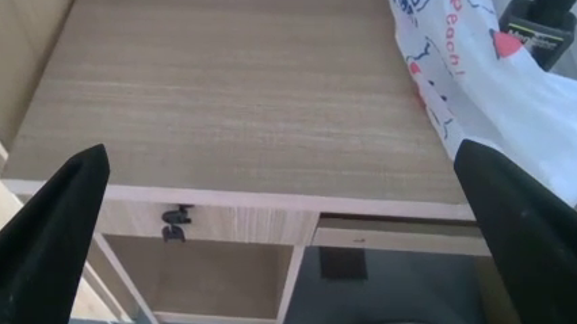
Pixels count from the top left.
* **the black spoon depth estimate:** not found
